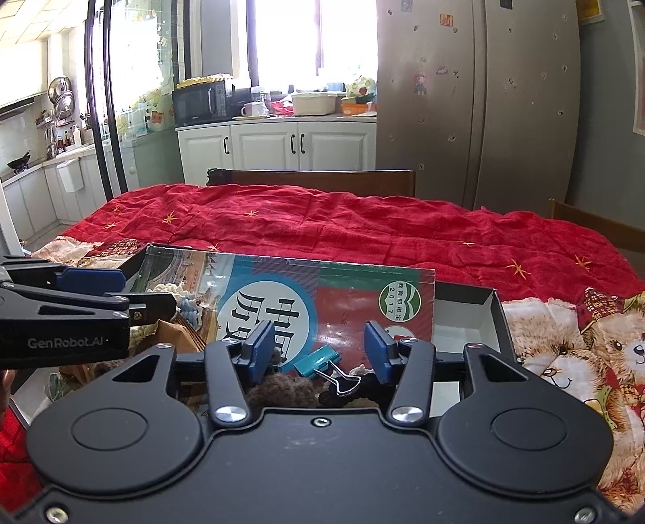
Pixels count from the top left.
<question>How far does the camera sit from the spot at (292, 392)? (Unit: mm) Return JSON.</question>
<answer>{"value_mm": 138}</answer>
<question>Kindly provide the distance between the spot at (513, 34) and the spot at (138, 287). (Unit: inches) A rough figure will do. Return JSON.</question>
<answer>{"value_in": 54}</answer>
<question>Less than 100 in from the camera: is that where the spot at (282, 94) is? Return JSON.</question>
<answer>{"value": true}</answer>
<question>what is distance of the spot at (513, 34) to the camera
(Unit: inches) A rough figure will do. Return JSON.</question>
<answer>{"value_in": 29}</answer>
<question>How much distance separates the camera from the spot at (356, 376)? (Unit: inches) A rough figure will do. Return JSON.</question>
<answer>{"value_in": 6}</answer>
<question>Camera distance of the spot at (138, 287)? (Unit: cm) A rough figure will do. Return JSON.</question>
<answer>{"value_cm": 24}</answer>
